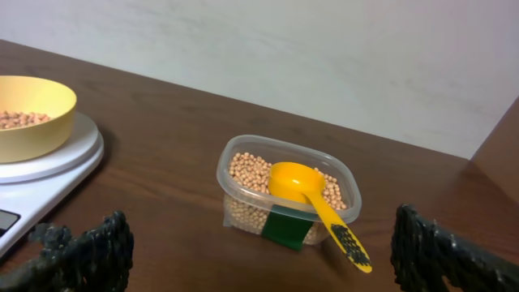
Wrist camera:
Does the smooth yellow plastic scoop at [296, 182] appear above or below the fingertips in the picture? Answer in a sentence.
In the picture, the smooth yellow plastic scoop at [296, 182] is above the fingertips.
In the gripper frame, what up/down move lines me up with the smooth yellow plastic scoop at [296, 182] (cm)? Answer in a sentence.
The up/down offset of the smooth yellow plastic scoop at [296, 182] from the tool axis, in gripper coordinates, is 8.9cm down.
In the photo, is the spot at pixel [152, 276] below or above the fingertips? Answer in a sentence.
In the photo, the spot at pixel [152, 276] is below the fingertips.
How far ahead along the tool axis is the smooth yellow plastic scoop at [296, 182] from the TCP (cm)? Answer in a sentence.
Moving straight along its axis, the tool tip reaches the level of the smooth yellow plastic scoop at [296, 182] after 17.8cm.
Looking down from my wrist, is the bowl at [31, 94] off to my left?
Yes.
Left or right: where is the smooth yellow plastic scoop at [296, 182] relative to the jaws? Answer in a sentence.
Horizontally, the smooth yellow plastic scoop at [296, 182] is offset from the gripper to the right.
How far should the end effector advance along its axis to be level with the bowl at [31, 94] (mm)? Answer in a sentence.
Along the tool axis, the bowl at [31, 94] sits beyond the tool tip by 230mm.
